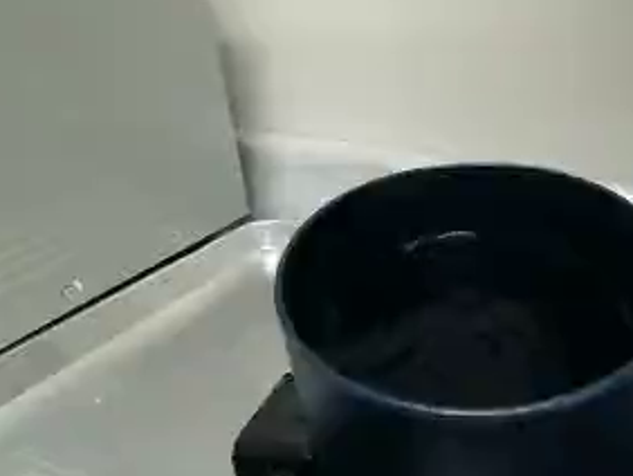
**Tell me the distance between the camera and the tray at pixel column 77, row 456.**
34.8 cm

**Which lies at the greater depth: the point at column 387, row 373 or the point at column 358, row 156?**
The point at column 358, row 156

**Give me the depth of the point at column 70, row 407.**
39.0 cm

**The point at column 315, row 117 further away than the point at column 364, row 344?**
Yes

**need distance the tray at pixel column 77, row 456 to the point at column 315, row 117**
34.0 cm

**Is the point at column 578, row 63 or the point at column 126, row 234 the nearer one?**
The point at column 578, row 63

**I want to know how far the point at column 126, row 234 is from the point at column 387, row 373.**
33.7 cm

